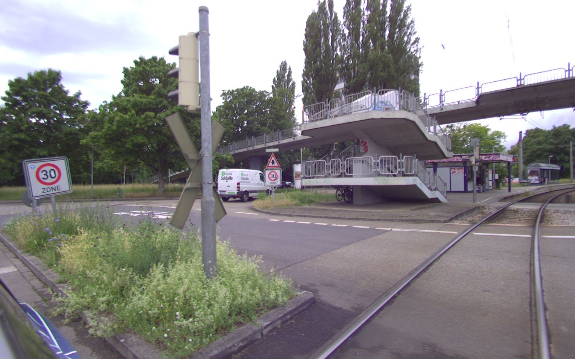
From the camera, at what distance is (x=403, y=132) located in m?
14.8

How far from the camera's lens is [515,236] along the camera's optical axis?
7.49 meters

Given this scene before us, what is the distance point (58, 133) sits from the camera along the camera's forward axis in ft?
91.1

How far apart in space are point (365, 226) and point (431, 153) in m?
9.79

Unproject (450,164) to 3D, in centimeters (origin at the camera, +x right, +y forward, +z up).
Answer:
(1411, 2523, 117)

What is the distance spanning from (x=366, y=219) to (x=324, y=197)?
30.6 ft

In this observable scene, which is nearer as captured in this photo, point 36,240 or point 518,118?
point 36,240

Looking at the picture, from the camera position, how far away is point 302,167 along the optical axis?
55.5ft

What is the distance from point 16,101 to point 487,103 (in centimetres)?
3742

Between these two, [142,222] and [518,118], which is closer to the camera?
[142,222]

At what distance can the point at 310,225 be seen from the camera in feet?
33.3

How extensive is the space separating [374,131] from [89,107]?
92.2 feet

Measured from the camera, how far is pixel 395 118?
1299cm

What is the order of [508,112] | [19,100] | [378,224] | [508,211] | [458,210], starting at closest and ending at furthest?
[378,224] < [458,210] < [508,211] < [508,112] < [19,100]

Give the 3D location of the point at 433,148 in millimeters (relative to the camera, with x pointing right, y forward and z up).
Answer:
(8247, 16339, 1603)

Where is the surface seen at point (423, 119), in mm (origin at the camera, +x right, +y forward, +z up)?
(6938, 14710, 2828)

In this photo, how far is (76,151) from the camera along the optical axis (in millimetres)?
32214

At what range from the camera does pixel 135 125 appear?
26.7 meters

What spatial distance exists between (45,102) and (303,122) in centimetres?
2505

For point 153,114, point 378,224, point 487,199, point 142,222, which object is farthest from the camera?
point 153,114

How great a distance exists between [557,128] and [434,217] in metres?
86.3

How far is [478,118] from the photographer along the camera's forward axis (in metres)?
19.3

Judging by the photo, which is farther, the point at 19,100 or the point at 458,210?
the point at 19,100
